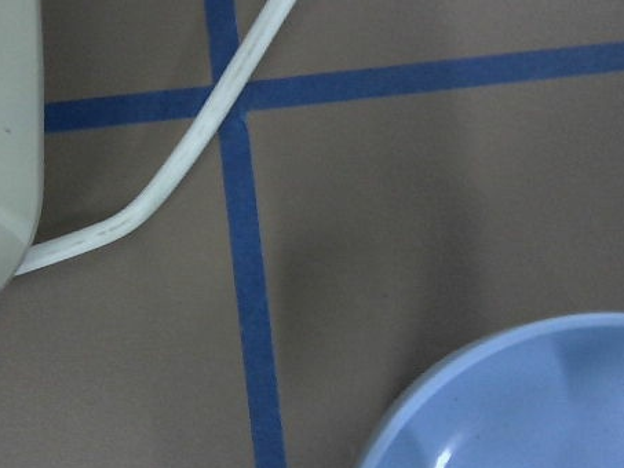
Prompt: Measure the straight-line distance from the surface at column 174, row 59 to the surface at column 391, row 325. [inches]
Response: 4.5in

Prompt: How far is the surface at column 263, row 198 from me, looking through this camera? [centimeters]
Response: 21.1cm

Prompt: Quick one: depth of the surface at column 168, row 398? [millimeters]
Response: 208mm

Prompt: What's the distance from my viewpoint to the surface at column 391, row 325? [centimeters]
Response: 21.4cm

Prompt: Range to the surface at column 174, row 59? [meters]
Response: 0.210m

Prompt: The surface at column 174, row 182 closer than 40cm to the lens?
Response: Yep

